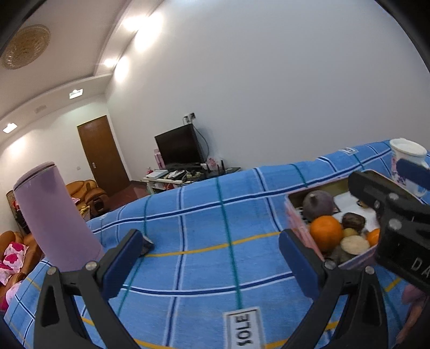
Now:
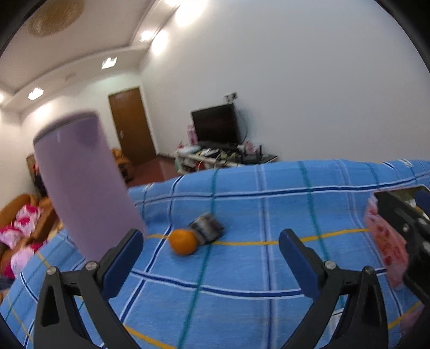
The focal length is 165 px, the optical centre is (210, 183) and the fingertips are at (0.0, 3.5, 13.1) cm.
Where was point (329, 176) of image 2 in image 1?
[244, 186]
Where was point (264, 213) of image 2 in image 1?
[183, 227]
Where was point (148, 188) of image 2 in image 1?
[103, 217]
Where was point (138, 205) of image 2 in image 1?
[97, 232]
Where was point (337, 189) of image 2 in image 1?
[253, 197]
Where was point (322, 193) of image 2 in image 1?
[237, 203]
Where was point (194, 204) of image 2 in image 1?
[132, 226]
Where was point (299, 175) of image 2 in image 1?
[214, 190]
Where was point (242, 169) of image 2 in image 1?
[168, 192]
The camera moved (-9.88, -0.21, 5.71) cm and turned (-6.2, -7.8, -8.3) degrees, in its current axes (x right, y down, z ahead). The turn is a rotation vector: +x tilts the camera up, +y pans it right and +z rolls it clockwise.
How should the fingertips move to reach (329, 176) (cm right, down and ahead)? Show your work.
Match in image 1: (244, 186)
Lens distortion: too large to triangulate
Depth ≈ 22.4 cm
Right of the camera ≈ 19.9 cm
Down from the camera ≈ -1.2 cm
From the fingertips = (right, down, depth) - fingertips = (19.9, -1.2, 22.4) - (0.0, 3.5, 13.1) = (19.9, -4.7, 9.3) cm
Is that point where the fingertips would close? no
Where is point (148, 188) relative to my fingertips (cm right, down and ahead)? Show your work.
Match in image 1: (103, 217)
Lens distortion: too large to triangulate
Depth ≈ 34.2 cm
Right of the camera ≈ -13.5 cm
Down from the camera ≈ 1.0 cm
From the fingertips = (right, down, depth) - fingertips = (-13.5, 1.0, 34.2) - (0.0, 3.5, 13.1) = (-13.5, -2.5, 21.1) cm
Is that point where the fingertips would close? no
